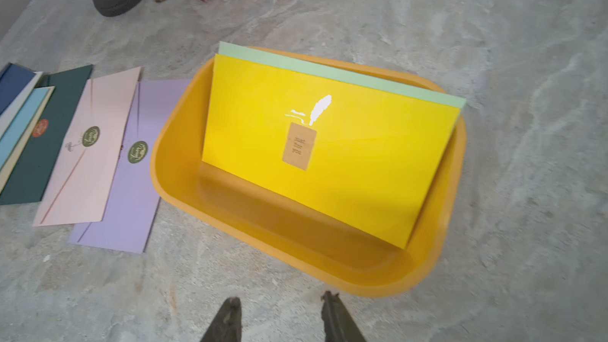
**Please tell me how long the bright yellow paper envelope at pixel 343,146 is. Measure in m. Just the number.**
0.214

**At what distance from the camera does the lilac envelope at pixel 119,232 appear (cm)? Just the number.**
29.5

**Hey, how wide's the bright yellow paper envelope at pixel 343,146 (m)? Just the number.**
0.111

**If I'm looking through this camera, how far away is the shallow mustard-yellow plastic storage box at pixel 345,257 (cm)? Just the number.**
23.0

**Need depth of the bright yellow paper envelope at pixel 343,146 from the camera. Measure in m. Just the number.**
0.218

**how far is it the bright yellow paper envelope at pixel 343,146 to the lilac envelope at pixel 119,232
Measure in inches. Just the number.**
10.4

